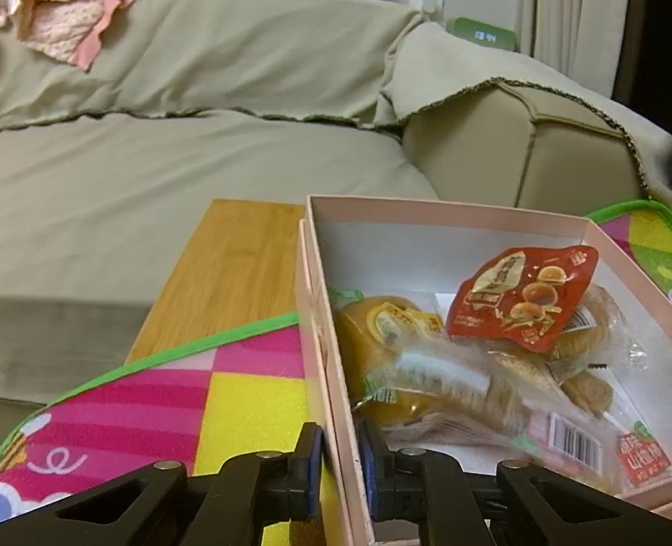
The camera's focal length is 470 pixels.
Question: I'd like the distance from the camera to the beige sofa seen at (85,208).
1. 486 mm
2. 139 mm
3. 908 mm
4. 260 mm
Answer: 1

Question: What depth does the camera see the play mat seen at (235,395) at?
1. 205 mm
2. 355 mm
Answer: 1

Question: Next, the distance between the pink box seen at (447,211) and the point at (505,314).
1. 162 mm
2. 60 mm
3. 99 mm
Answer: 2

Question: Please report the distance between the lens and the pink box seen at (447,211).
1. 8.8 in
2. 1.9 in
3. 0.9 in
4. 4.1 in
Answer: 1

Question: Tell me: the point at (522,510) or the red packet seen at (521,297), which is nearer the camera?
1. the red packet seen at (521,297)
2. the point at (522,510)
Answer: 2

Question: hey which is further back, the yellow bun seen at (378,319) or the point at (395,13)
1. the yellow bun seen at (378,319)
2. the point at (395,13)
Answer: 2

